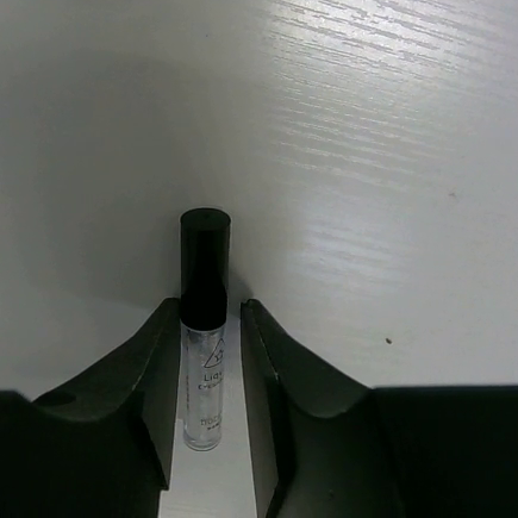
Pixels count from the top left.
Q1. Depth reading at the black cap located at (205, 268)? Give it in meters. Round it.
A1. Depth: 0.13m.

